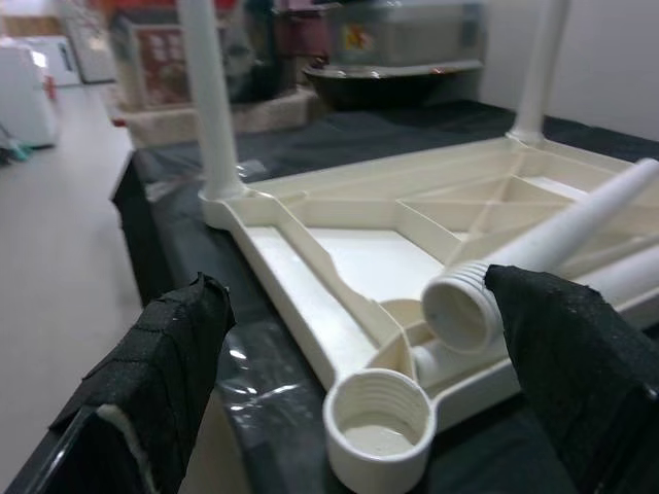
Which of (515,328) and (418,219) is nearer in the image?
(515,328)

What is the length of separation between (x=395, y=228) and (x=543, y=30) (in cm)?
39.6

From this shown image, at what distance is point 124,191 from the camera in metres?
0.771

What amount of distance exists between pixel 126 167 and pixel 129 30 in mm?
420

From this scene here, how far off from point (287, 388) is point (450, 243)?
0.655 ft

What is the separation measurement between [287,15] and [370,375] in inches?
46.48

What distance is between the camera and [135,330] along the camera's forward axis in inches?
2.92

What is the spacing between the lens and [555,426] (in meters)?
0.079

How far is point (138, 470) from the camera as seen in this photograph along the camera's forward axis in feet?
0.210

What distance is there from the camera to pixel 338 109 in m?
1.023

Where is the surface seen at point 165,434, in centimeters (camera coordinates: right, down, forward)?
(-2.9, 3.2, 7.1)

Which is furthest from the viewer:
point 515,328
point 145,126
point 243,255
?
point 145,126

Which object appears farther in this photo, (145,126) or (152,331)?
(145,126)

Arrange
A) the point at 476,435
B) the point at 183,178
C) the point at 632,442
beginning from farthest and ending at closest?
1. the point at 183,178
2. the point at 476,435
3. the point at 632,442

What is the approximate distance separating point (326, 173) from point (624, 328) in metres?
0.463

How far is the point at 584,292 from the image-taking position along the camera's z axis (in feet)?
0.260

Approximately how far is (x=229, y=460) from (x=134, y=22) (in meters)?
1.035

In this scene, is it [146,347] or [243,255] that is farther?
[243,255]

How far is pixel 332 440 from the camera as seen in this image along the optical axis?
199mm

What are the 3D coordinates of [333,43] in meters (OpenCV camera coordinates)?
(-0.005, -0.504, 1.032)

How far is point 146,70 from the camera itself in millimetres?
999

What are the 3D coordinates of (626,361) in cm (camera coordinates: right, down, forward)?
(4.4, 1.7, 6.3)

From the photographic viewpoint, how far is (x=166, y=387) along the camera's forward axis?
71 millimetres
